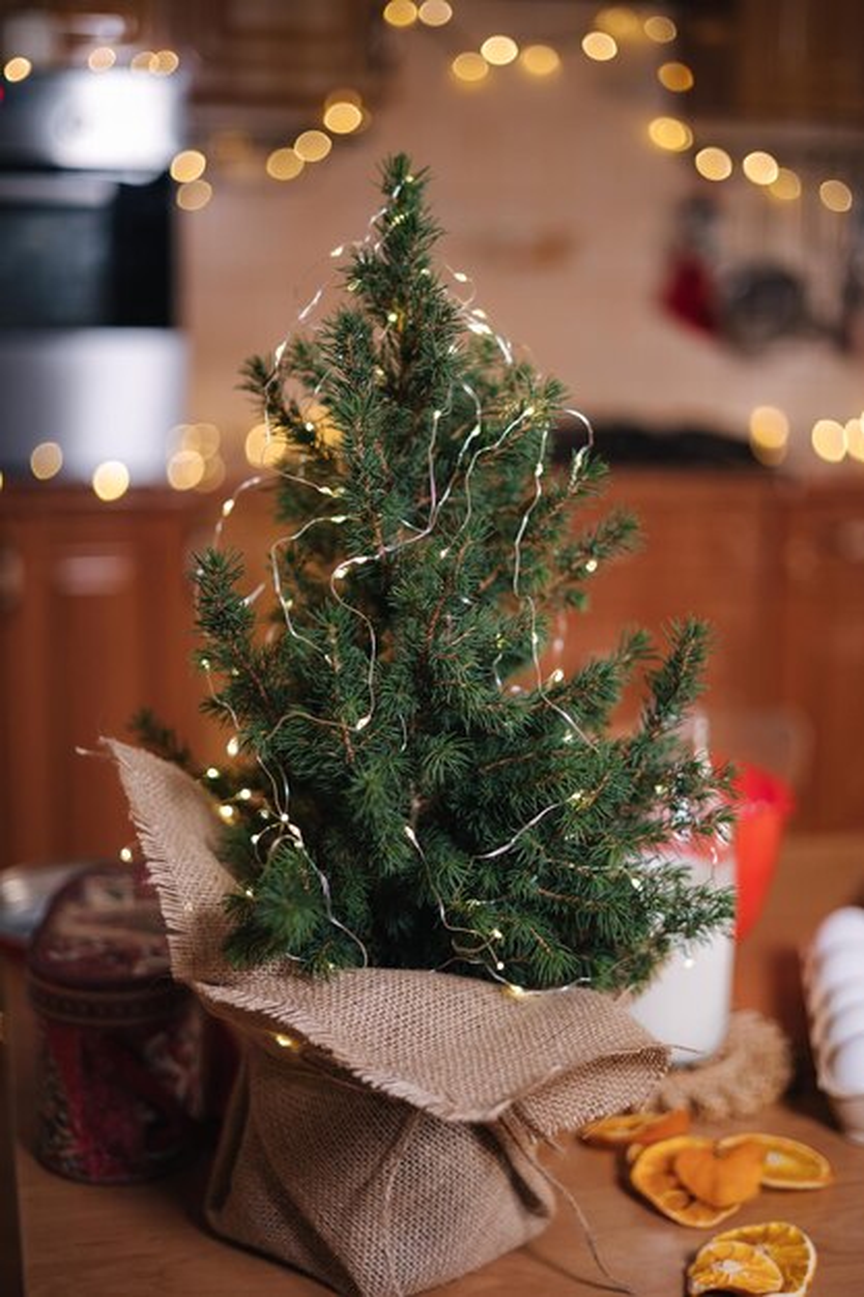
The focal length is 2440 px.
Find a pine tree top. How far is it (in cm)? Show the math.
Pixel: (432, 666)
Edge pixels: (388, 162), (506, 983)
Size in the image = √((506 - 388)² + (983 - 162)²) = 829 px
Actual size ≈ 34.6 cm
Distance = focal length × actual size / size in the image = 2440 × 34.6 / 829 = 101.8 cm
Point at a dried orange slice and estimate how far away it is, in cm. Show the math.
Pixel: (786, 1161)
Edge pixels: (720, 1140), (831, 1179)
Size in the image = √((831 - 720)² + (1179 - 1140)²) = 118 px
Actual size ≈ 5.3 cm
Distance = focal length × actual size / size in the image = 2440 × 5.3 / 118 = 109.6 cm
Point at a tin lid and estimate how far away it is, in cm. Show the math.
Pixel: (102, 933)
Edge pixels: (30, 970), (158, 904)
Size in the image = √((158 - 30)² + (970 - 904)²) = 144 px
Actual size ≈ 6.7 cm
Distance = focal length × actual size / size in the image = 2440 × 6.7 / 144 = 113.5 cm
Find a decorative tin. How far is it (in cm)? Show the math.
Pixel: (112, 1032)
Edge pixels: (100, 867), (121, 1182)
Size in the image = √((121 - 100)² + (1182 - 867)²) = 316 px
Actual size ≈ 14.1 cm
Distance = focal length × actual size / size in the image = 2440 × 14.1 / 316 = 108.9 cm
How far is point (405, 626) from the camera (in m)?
1.001
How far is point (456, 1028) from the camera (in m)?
0.968
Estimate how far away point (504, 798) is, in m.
1.015
